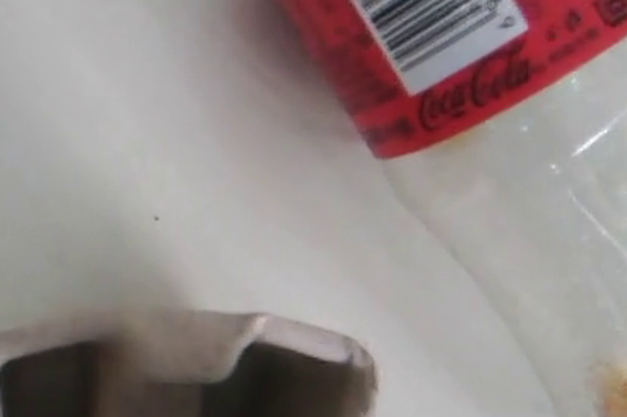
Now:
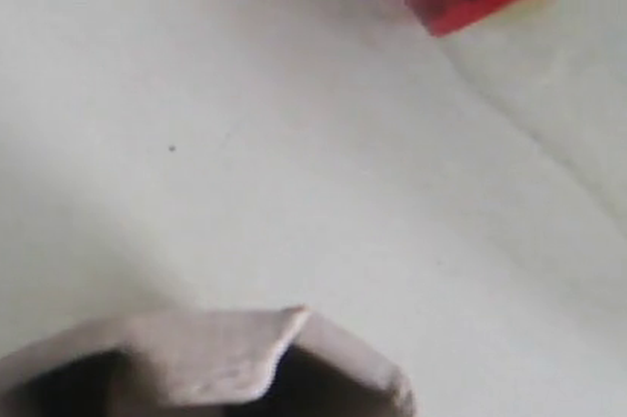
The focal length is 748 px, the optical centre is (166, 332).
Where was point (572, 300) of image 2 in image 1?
[478, 386]
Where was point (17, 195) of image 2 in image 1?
[22, 243]
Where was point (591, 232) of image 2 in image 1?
[498, 330]
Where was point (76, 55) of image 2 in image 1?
[87, 133]
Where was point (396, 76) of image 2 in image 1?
[350, 183]
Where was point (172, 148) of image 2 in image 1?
[158, 219]
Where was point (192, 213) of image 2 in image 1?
[169, 276]
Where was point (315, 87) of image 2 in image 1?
[283, 184]
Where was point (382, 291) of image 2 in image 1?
hidden
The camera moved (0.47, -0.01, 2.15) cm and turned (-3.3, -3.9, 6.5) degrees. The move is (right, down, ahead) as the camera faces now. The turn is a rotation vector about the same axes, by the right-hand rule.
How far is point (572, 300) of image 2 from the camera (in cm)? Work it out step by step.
In image 1: (478, 386)
Lens distortion: small
With the camera's turn undone = (478, 386) rotated by (3.3, 3.9, -6.5) degrees = (541, 304)
Parallax in x = 541 - 572 = -31 px
Pixels from centre = 541 - 166 = 375 px
Depth = (focal length · move right - pixels from centre · move ahead) / parallax = (748 · 0.47 - 375 · 2.15) / (-31) = (351.56 - 806.25) / (-31) = -454.69 / (-31) = 14.7 cm
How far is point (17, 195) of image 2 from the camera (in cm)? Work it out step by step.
In image 1: (22, 243)
Lens distortion: small
With the camera's turn undone = (22, 243) rotated by (3.3, 3.9, -6.5) degrees = (62, 214)
Parallax in x = 62 - 17 = 45 px
Pixels from centre = 62 - 166 = -104 px
Depth = (focal length · move right - pixels from centre · move ahead) / parallax = (748 · 0.47 - (-104) · 2.15) / 45 = (351.56 - (-223.6)) / 45 = 575.16 / 45 = 12.8 cm
